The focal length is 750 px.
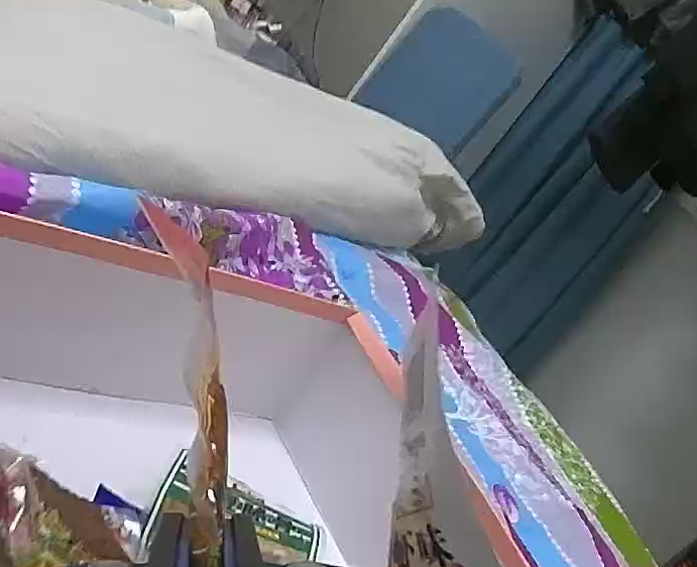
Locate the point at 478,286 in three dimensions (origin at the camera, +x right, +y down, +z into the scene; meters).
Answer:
(0.450, 0.004, 2.588)

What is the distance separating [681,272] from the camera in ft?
7.374

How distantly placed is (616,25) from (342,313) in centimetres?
219.0

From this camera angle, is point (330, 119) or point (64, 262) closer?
point (64, 262)

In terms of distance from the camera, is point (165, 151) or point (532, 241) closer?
point (165, 151)

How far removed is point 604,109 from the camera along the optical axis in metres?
2.371

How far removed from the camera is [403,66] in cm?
198.0

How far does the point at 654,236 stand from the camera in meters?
2.331

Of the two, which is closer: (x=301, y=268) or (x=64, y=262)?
(x=64, y=262)

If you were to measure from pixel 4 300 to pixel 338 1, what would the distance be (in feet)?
6.430

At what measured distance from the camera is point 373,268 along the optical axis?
3.190 feet

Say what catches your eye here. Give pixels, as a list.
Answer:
- thin orange-brown packet [210,389]

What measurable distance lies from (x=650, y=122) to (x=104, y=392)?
4.482 ft

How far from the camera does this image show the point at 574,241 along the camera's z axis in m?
2.406

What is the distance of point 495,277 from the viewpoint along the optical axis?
2.553 meters

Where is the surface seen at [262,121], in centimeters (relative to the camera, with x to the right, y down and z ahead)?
(-10.2, -20.1, 91.9)

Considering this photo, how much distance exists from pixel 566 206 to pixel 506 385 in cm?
157.4

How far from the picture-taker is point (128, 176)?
2.182ft
